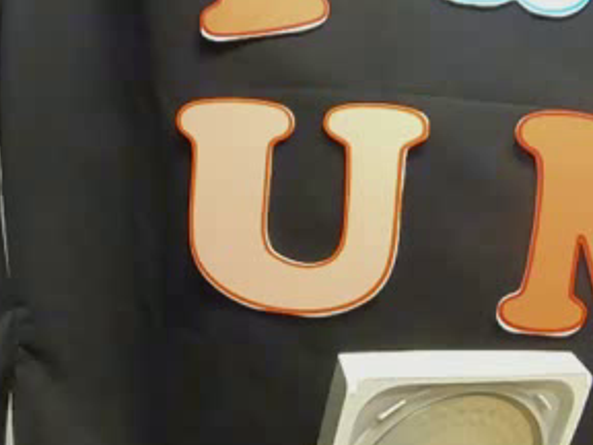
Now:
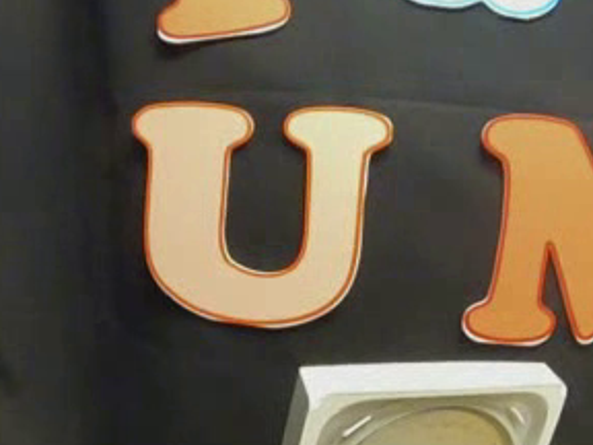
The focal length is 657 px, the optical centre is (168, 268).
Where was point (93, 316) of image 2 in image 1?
[138, 305]
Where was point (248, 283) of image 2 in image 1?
[289, 273]
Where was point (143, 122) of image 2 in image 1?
[186, 118]
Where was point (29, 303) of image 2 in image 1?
[78, 293]
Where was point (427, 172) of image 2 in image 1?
[462, 166]
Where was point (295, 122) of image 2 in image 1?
[334, 118]
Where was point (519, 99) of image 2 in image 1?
[552, 96]
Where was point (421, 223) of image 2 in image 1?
[456, 216]
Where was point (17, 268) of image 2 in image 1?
[66, 259]
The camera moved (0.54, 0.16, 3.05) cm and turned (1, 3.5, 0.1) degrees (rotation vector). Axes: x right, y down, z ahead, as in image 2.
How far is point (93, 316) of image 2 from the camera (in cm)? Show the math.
Same point in image 1: (138, 305)
Lens distortion: too large to triangulate
Depth: about 92.5 cm
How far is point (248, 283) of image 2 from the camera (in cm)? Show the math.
Same point in image 1: (289, 273)
Lens distortion: small
Without the rotation = (289, 273) rotated by (-1, -3.5, -0.1) degrees = (248, 284)
Disparity in y = 284 - 283 = 1 px, too small to triangulate
Depth: about 81.6 cm
